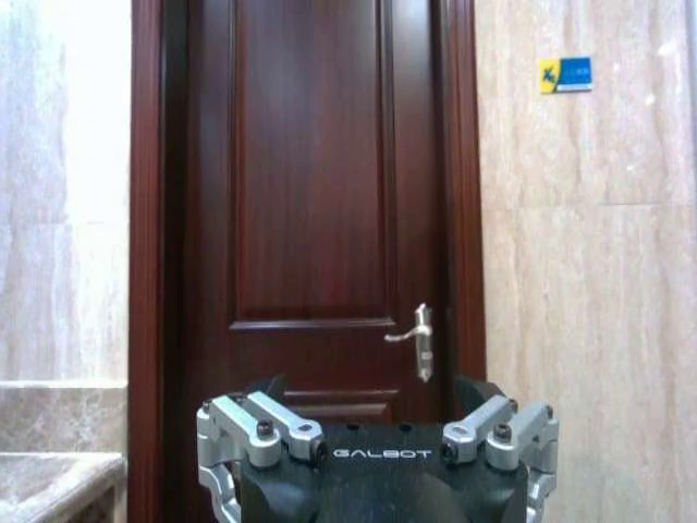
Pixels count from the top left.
farther from viewpoint pixel (566, 498) vs pixel (224, 53):
pixel (224, 53)
3D dist pixel (224, 53) to pixel (163, 494):
34.3 inches
pixel (362, 159) depth from viewpoint:
37.9 inches
pixel (199, 244) z-depth:
37.7 inches
point-to-point distance pixel (362, 159)–pixel (634, 444):
32.2 inches
pixel (634, 444) depth from viewpoint:
31.2 inches
pixel (305, 372) depth estimate:
36.8 inches
